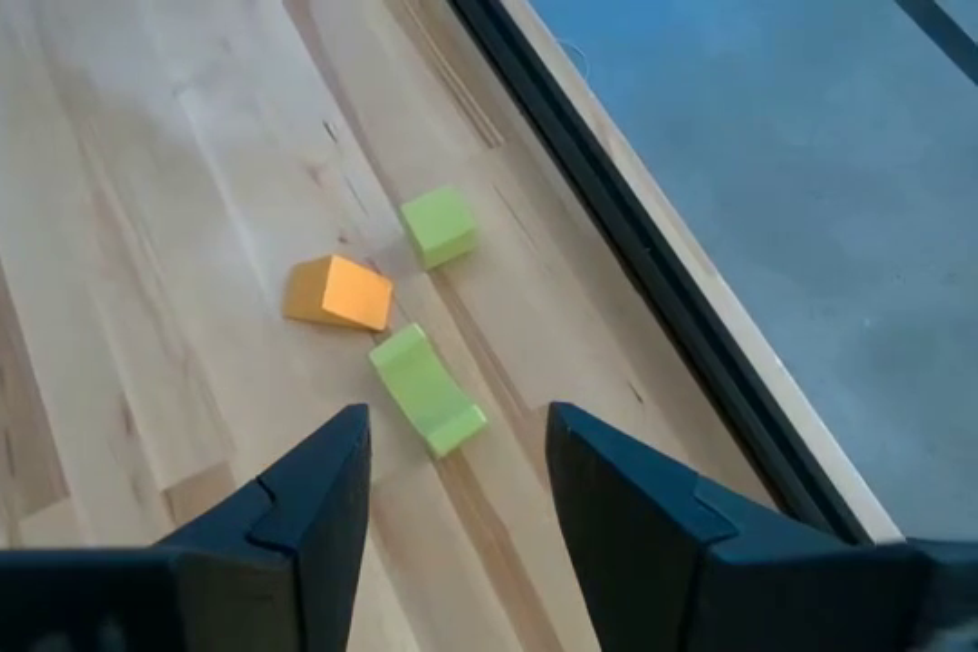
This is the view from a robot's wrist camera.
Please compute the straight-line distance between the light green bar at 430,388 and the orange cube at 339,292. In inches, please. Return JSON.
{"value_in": 2.7}

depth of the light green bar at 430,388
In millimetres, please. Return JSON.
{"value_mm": 303}

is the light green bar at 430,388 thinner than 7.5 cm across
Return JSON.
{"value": true}

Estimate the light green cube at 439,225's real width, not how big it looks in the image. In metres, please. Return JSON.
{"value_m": 0.034}

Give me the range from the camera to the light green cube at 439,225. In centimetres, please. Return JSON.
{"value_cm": 30.5}

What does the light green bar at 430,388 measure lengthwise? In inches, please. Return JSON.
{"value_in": 2.4}

